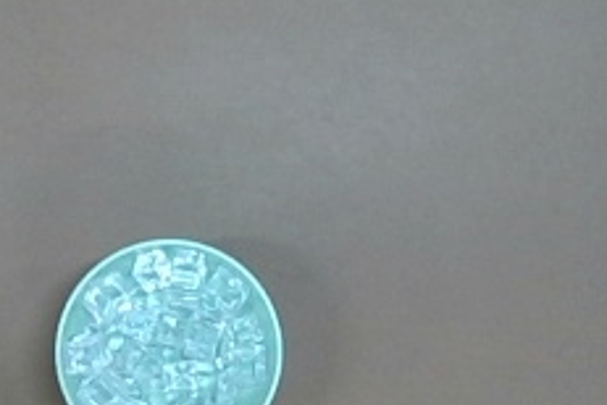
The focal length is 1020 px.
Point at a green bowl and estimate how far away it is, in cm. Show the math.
Pixel: (169, 340)
Opposite edges: (56, 352), (282, 352)
Size in pixels = 282 - 56 = 226 px
Real size ≈ 13.5 cm
Depth = focal length · real size / size in pixels = 1020 · 13.5 / 226 = 60.9 cm
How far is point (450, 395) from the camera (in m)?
0.660
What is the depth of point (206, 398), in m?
0.621
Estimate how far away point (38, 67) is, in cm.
64.5
